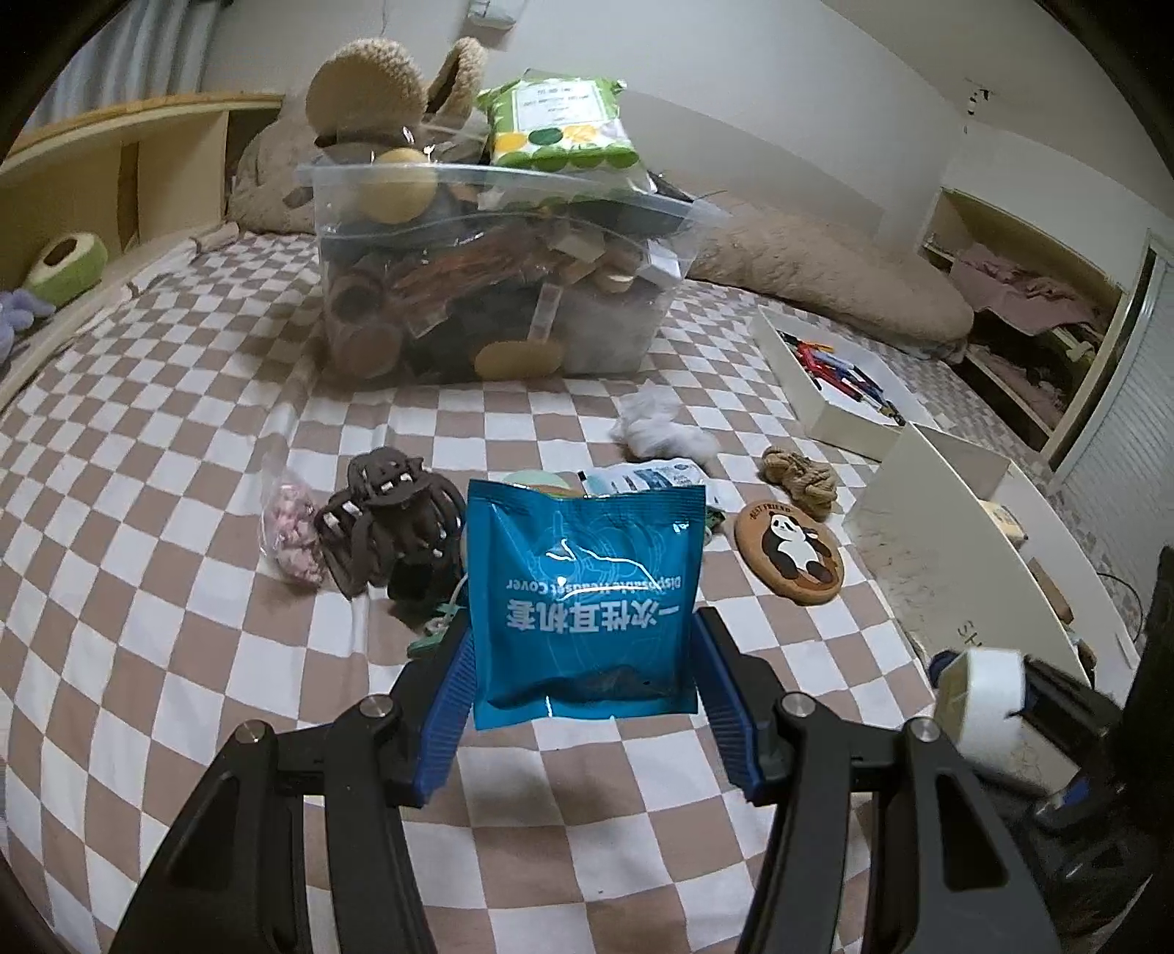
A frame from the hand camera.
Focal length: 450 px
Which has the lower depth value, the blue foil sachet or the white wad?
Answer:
blue foil sachet
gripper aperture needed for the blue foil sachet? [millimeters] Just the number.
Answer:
57
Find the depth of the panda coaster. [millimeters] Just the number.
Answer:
310
